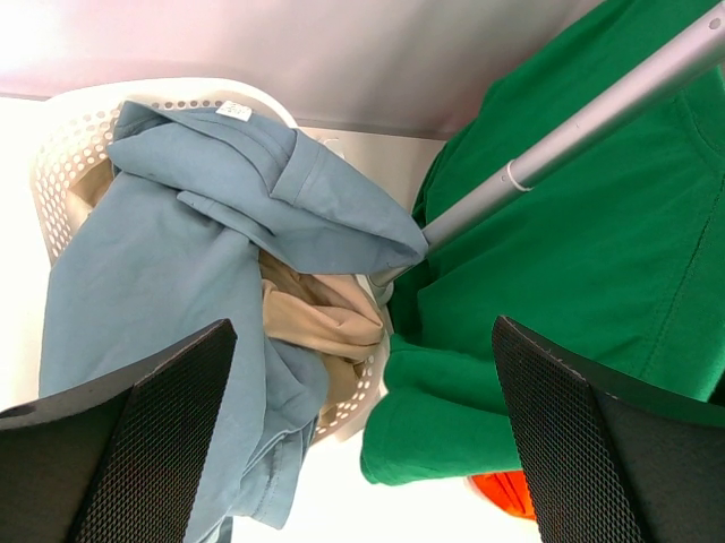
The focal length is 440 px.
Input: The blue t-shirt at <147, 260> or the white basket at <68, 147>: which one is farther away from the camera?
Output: The white basket.
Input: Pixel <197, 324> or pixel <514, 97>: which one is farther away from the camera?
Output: Pixel <514, 97>.
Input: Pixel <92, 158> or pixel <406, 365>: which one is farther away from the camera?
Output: Pixel <92, 158>.
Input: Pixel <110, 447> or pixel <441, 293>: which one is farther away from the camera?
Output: Pixel <441, 293>.
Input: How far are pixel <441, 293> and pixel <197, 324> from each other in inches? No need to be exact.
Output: Around 8 inches.
